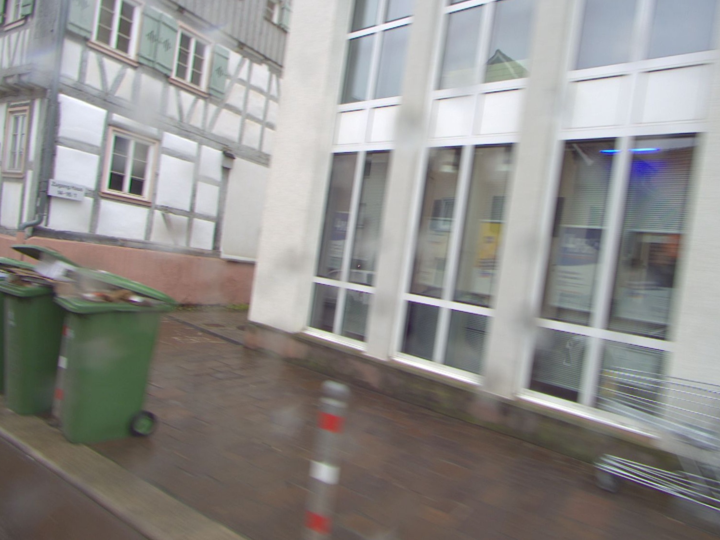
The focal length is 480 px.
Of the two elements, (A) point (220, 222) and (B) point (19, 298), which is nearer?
(B) point (19, 298)

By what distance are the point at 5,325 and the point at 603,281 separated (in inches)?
219

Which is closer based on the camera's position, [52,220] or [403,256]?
[403,256]

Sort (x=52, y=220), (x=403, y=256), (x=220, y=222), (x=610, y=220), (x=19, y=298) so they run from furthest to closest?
(x=220, y=222) → (x=52, y=220) → (x=403, y=256) → (x=610, y=220) → (x=19, y=298)

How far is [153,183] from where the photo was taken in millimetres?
11208

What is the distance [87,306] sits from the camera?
11.6ft

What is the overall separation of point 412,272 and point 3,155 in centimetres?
858

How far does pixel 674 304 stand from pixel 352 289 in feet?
13.1

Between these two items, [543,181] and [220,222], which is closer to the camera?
[543,181]

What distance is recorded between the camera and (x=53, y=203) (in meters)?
9.89

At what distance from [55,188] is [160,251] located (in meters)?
2.38

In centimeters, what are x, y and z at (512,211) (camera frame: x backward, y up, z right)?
(-504, 61, 165)

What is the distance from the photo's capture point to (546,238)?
4.91 m

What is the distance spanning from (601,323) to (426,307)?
7.78 ft

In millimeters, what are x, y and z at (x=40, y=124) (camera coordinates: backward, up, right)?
(-9820, 2684, -6117)

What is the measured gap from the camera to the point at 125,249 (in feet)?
35.6

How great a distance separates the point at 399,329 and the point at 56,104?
809 cm

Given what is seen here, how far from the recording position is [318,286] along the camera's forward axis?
24.6 ft

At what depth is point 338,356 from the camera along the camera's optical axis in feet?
20.9

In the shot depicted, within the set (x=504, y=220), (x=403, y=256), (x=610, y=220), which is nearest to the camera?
(x=610, y=220)

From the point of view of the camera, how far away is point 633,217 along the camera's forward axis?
4.67 metres

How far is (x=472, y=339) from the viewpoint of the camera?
19.0ft

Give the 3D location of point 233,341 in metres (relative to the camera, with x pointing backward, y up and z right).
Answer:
(-8.79, -1.25, -2.26)
